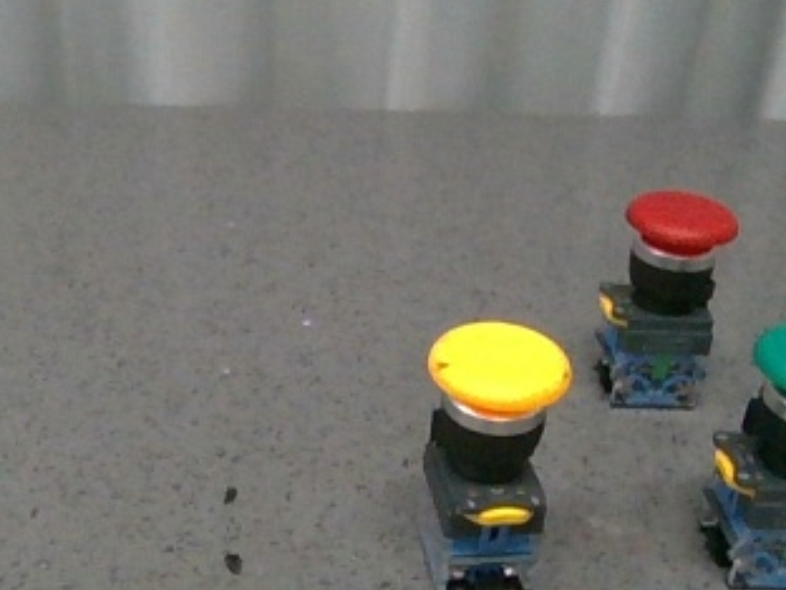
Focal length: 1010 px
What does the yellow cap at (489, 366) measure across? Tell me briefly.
0.038 m or so.

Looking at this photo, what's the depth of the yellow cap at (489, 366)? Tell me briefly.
Estimated at 0.270 m.

